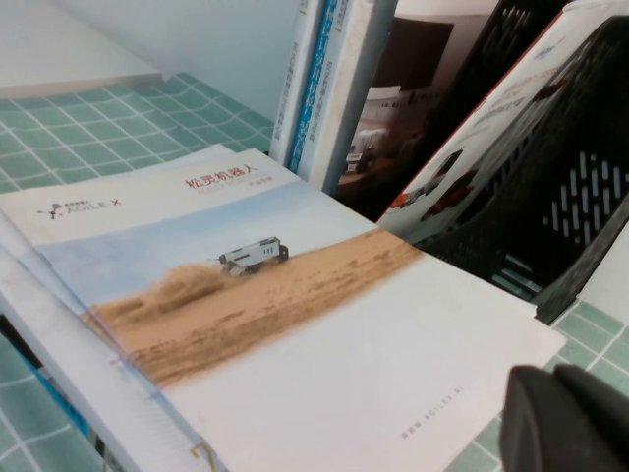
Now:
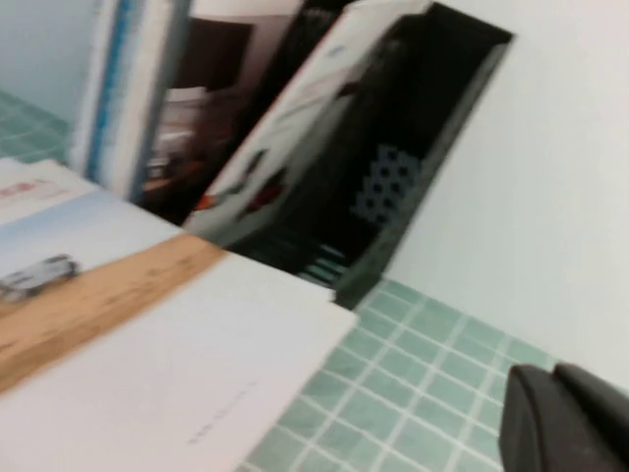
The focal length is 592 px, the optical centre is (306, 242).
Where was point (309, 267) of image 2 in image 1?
[494, 278]
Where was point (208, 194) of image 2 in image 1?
[404, 192]
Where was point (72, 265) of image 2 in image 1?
[283, 248]
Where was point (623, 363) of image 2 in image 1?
out of view
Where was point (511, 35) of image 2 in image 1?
out of view
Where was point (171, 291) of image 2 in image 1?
[368, 285]
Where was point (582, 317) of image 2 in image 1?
out of view
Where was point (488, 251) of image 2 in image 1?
out of view
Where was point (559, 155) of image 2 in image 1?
out of view
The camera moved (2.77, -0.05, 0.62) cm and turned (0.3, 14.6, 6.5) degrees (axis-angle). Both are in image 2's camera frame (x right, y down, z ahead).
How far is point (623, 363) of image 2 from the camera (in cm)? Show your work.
Same point in image 1: out of view, so can't triangulate
Depth ≈ 54.8 cm
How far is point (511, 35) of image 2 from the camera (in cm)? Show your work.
Same point in image 1: out of view, so can't triangulate
Depth ≈ 49.5 cm
